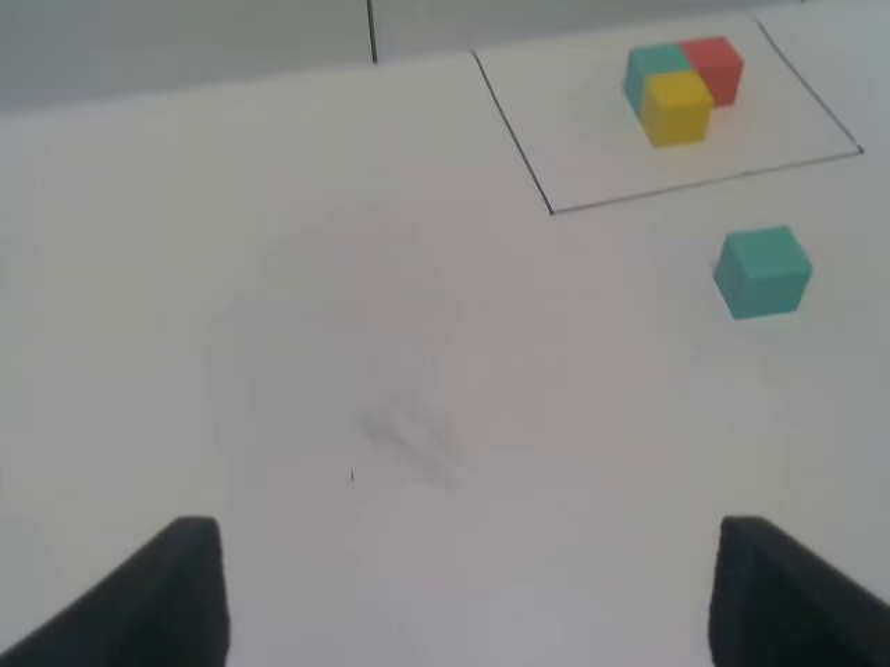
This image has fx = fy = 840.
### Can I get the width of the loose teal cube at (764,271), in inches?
Just about 2.3 inches.

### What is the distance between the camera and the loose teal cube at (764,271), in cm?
Depth: 51.8 centimeters.

